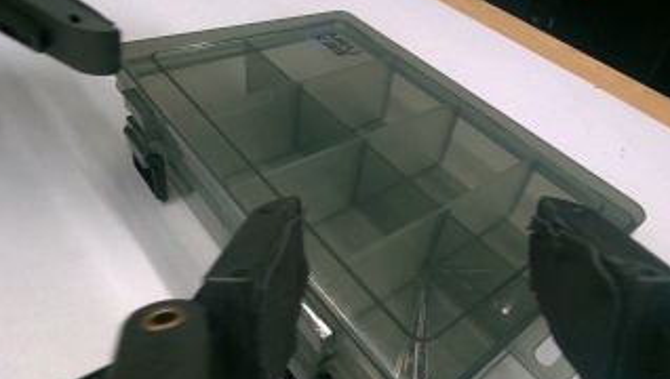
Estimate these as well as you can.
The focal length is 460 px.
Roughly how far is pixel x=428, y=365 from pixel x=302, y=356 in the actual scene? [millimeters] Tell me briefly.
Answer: Close to 40 millimetres.
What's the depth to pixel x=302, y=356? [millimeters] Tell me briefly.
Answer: 133 millimetres from the camera.
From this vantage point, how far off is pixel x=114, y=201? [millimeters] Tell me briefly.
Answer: 213 millimetres.
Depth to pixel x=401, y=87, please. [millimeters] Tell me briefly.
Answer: Approximately 255 millimetres.
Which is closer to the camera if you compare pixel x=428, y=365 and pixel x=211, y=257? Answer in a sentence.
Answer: Pixel x=428, y=365 is nearer.
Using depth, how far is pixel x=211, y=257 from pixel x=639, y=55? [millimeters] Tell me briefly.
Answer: Somewhere around 1664 millimetres.
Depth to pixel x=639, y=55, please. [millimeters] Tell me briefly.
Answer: About 1407 millimetres from the camera.
